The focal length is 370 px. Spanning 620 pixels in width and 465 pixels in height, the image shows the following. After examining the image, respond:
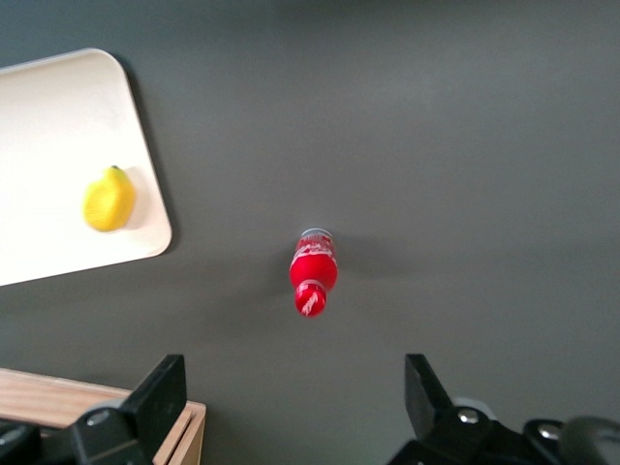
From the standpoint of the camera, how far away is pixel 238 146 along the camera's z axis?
18.11 inches

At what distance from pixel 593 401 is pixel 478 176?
0.381 m

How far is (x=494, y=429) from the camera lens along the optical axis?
0.095 metres

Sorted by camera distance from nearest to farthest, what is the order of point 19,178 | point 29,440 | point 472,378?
point 29,440 → point 19,178 → point 472,378

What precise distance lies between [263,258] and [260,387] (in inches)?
7.68

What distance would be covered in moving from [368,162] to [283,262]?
0.554 ft

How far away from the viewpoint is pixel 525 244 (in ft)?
1.590

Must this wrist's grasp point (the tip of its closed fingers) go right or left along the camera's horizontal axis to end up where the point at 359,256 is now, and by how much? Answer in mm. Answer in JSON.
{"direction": "right", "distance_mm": 69}

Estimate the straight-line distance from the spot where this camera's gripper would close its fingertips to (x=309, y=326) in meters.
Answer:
0.368

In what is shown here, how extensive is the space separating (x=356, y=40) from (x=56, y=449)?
45.2 centimetres

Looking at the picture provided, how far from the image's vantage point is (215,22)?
428 mm

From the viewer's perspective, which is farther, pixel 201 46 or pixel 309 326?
pixel 309 326

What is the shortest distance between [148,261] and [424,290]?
0.371 metres

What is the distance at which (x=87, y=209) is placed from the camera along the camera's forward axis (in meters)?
0.431

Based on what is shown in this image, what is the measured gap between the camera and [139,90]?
0.446 meters

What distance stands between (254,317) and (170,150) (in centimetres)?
24.3

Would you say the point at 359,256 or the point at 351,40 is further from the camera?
the point at 359,256

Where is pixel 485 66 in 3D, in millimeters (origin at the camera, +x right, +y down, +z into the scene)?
(202, -196, 435)

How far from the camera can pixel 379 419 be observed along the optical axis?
54.9cm

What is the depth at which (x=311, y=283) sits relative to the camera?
0.335 metres

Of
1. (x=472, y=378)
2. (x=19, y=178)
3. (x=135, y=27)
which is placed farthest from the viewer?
(x=472, y=378)

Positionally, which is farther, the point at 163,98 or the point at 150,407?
the point at 163,98

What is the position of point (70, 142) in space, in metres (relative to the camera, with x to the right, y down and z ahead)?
(-0.303, -0.112, 0.459)

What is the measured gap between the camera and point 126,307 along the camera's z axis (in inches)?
20.12

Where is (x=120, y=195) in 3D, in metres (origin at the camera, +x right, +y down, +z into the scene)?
(-0.229, -0.045, 0.439)

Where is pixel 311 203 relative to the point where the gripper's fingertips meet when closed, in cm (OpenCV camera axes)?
(0.6, -9.0, 32.1)

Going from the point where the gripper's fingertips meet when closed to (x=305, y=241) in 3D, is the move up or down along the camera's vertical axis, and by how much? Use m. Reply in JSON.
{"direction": "up", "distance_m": 0.043}
